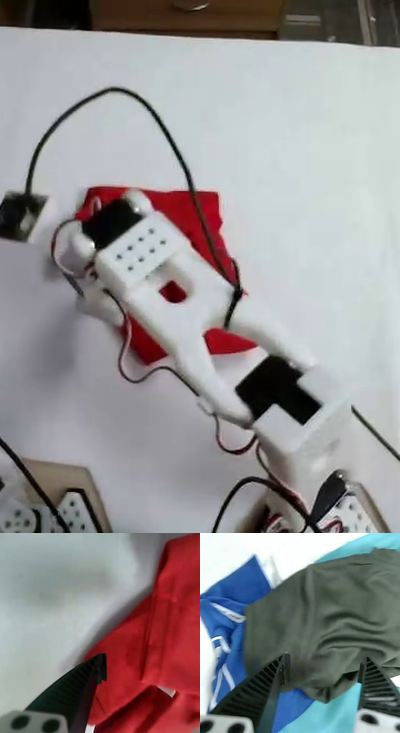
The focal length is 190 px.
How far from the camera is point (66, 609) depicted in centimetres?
18.0

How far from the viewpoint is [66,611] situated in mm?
181

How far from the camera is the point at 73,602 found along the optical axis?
0.584 feet

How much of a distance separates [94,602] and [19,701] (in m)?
0.141

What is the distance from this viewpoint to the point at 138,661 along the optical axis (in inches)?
7.27

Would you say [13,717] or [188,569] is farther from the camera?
[188,569]

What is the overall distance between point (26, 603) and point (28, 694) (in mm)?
103

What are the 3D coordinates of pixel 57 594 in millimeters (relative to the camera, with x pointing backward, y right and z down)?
(-175, -39, -35)

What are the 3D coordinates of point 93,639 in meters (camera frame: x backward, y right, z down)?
(-0.192, -0.006, 0.007)

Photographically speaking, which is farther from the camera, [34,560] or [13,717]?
[34,560]

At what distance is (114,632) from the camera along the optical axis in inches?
7.30

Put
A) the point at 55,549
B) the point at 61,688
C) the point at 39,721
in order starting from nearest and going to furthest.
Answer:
the point at 39,721 → the point at 61,688 → the point at 55,549

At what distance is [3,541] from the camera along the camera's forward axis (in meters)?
0.159

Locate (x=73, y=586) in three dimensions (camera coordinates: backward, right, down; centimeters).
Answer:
(-17.3, -2.4, -4.2)

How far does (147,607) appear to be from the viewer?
0.183 meters

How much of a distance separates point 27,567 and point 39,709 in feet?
0.418

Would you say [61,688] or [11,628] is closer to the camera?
[61,688]

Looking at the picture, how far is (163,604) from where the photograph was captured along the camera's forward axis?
0.182 metres

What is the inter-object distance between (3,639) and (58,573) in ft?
0.282

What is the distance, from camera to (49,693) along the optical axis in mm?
95

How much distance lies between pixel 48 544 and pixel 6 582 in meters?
0.051

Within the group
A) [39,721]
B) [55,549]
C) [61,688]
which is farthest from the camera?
[55,549]

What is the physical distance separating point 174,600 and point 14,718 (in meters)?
0.161
